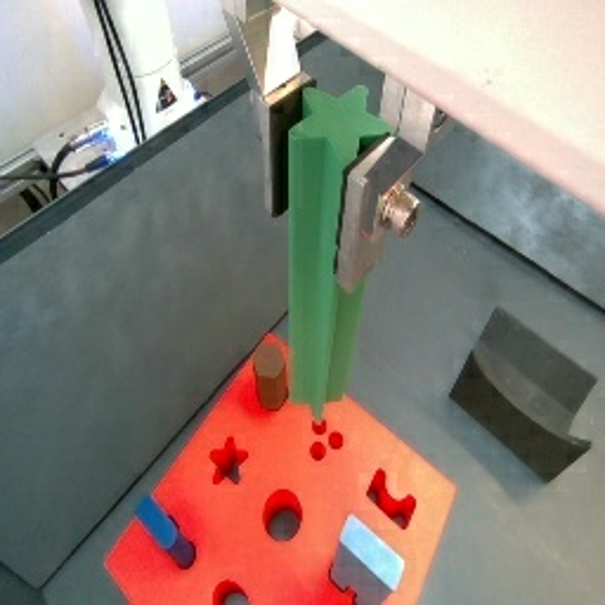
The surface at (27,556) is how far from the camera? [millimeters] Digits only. 345
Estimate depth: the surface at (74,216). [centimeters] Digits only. 36.6
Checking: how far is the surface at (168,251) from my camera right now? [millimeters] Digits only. 417
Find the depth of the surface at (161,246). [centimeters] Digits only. 41.2
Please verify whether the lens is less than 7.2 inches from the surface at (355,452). No
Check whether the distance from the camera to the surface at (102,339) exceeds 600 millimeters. No
